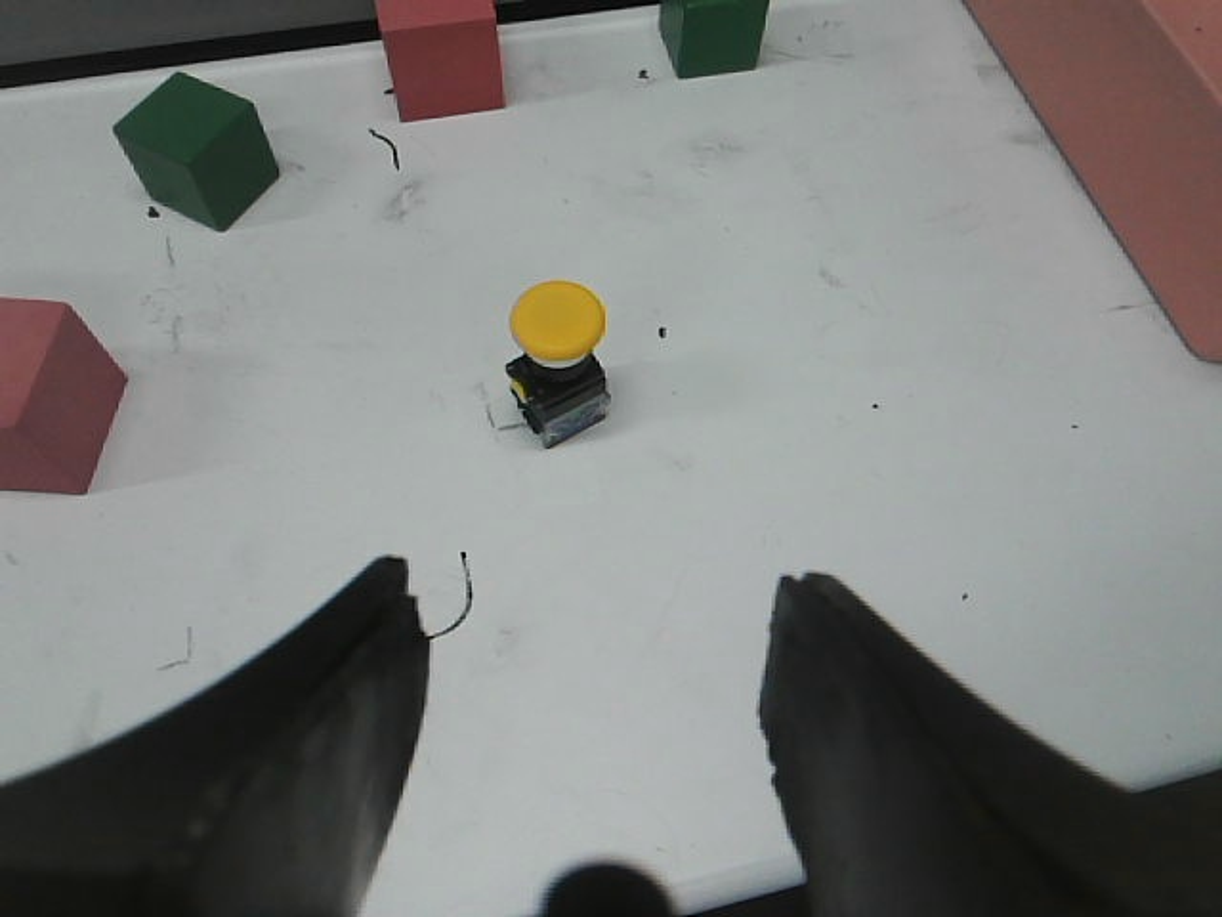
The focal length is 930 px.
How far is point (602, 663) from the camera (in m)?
0.377
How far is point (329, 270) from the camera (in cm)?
47.2
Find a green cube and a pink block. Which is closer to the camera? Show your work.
Green cube: at (193, 142), depth ~ 44.7 cm
Pink block: at (62, 383), depth ~ 38.5 cm
Compare the depths: 38.5 < 44.7
Closer: pink block
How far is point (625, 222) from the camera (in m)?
0.494
